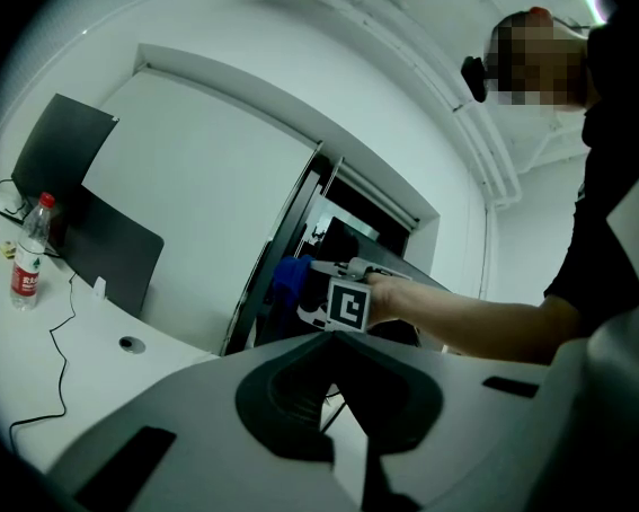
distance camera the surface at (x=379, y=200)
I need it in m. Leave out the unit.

0.992

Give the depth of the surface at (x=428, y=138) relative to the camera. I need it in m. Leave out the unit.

1.023

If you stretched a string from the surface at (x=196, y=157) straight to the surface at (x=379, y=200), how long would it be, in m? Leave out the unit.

0.991

